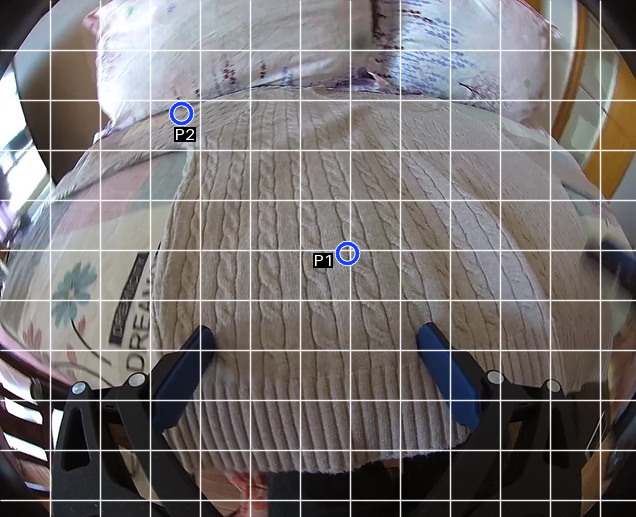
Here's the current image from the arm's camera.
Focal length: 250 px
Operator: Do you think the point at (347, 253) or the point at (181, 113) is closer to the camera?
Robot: The point at (347, 253) is closer.
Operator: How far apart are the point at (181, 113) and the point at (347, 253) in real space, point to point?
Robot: Looks like 36.2 cm.
